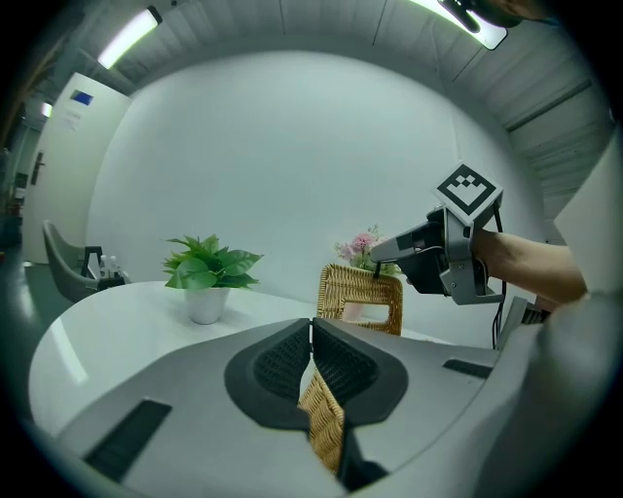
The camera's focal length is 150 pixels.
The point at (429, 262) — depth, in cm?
15.9
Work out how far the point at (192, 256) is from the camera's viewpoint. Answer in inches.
9.1
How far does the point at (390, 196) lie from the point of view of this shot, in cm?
54.5
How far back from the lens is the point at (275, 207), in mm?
547
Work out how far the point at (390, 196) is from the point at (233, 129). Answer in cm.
78.0
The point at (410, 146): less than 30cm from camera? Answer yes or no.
No
